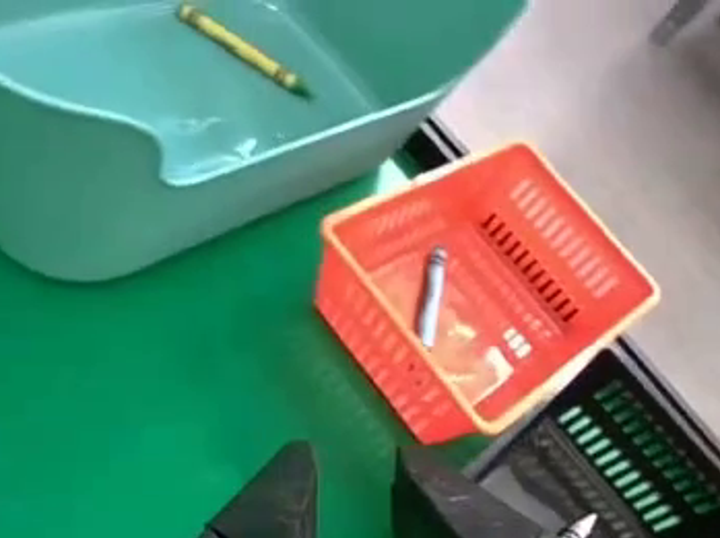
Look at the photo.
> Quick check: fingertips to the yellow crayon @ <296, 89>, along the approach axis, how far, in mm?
The yellow crayon @ <296, 89>: 329 millimeters.
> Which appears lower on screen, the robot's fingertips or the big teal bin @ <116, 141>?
The robot's fingertips are lower in the photo.
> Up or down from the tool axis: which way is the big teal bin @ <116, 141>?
Move the gripper up.
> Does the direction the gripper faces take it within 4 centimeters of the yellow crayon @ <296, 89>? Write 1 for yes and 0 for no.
0
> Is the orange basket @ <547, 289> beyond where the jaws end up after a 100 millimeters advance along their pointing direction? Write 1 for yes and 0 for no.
1
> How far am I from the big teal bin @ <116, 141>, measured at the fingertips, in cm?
It's 14.0 centimeters.
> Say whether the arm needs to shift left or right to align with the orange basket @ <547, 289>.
That's right.
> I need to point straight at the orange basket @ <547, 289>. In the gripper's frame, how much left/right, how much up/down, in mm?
It's 126 millimeters right and 38 millimeters down.
